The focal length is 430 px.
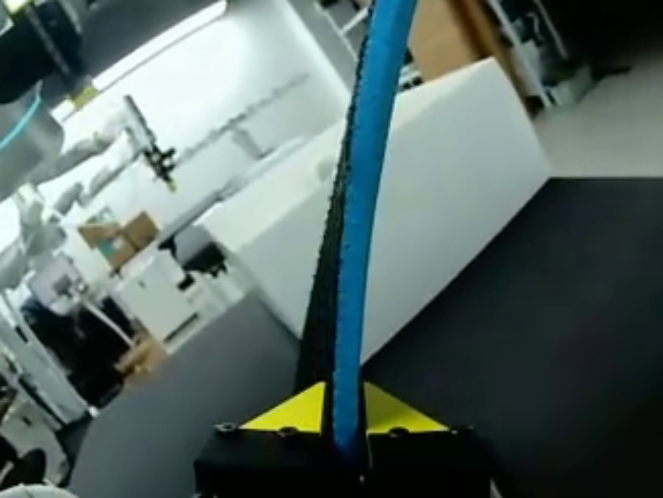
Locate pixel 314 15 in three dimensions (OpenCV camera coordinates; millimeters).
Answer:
(-219, -2728, 4513)

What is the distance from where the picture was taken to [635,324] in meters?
0.21

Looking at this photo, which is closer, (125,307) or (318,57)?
(125,307)

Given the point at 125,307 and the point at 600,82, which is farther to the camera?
the point at 125,307

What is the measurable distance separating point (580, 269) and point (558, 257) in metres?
0.03

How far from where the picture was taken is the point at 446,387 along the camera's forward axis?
273 millimetres

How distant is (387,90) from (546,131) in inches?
116.89

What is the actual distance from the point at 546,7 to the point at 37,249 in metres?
3.51

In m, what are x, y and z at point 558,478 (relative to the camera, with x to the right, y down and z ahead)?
(0.109, 0.113, 0.167)

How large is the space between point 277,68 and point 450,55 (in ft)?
7.35

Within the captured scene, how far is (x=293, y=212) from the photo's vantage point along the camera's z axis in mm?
309

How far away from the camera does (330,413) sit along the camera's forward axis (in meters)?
0.10

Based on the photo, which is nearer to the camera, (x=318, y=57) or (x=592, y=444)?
(x=592, y=444)

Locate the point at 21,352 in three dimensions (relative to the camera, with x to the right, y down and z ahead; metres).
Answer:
(-1.499, 0.514, 1.646)

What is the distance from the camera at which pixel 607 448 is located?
0.16 metres

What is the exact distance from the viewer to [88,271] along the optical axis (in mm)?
3963

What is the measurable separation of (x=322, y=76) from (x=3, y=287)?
409.3cm

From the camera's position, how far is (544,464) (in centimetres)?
18.0

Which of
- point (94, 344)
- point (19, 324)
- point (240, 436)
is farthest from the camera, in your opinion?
point (94, 344)

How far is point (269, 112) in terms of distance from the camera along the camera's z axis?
452.9 centimetres

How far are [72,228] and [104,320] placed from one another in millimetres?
975

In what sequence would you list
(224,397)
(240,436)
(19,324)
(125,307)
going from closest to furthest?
(240,436), (224,397), (19,324), (125,307)

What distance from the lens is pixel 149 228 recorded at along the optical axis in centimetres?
399.0
